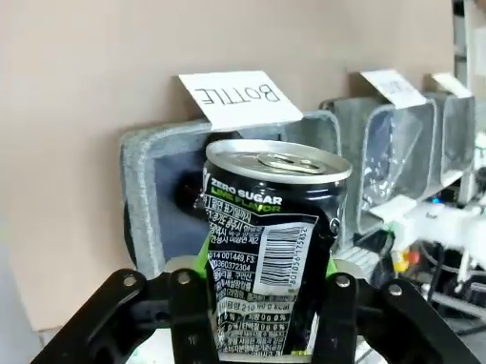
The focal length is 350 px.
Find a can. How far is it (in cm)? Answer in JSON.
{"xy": [274, 193], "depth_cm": 10.0}
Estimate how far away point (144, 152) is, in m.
0.312
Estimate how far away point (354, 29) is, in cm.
60.1
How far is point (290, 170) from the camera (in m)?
0.107
